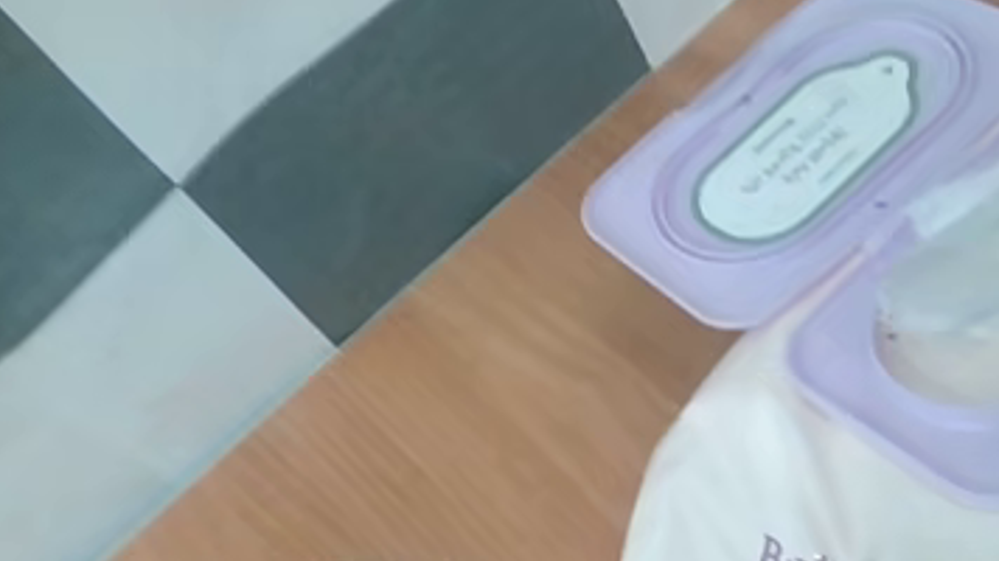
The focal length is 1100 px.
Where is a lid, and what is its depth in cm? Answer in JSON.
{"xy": [865, 93], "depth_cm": 27.9}
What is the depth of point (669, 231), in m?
0.275
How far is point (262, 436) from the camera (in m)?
0.394
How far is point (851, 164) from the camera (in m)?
0.268
